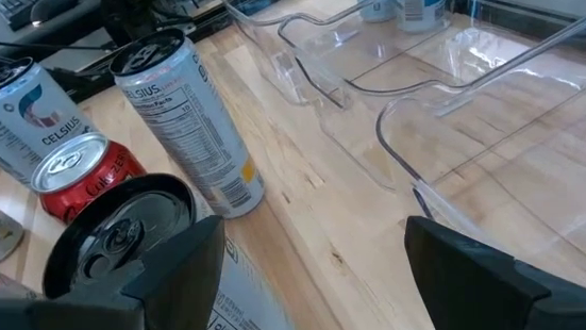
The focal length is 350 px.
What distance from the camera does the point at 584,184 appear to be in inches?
9.55

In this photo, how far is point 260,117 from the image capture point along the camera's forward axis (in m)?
0.417

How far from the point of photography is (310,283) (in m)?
0.249

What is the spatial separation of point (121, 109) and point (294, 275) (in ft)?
1.465

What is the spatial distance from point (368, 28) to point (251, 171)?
0.305 metres

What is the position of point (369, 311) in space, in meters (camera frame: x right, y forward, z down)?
(0.050, 0.224, 0.096)

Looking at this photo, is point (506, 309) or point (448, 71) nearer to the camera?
point (506, 309)

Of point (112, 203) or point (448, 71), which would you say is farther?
point (448, 71)

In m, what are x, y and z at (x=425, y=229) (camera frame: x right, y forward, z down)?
(0.037, 0.097, 0.018)

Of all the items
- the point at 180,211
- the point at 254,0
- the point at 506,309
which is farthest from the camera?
the point at 254,0

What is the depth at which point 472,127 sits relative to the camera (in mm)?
309

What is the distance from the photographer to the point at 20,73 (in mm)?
285

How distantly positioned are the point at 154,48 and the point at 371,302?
221mm

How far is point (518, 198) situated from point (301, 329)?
0.179m

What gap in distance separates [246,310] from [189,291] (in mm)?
68

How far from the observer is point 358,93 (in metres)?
0.215

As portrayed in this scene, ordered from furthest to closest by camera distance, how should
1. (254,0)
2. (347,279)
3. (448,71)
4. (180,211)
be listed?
1. (254,0)
2. (448,71)
3. (347,279)
4. (180,211)

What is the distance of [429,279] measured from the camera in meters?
0.095

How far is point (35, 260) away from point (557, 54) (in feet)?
1.861

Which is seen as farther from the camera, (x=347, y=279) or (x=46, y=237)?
(x=46, y=237)

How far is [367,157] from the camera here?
32.0cm

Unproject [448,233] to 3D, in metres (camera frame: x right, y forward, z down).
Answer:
(0.041, 0.091, 0.018)

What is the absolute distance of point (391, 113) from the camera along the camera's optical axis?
0.633ft
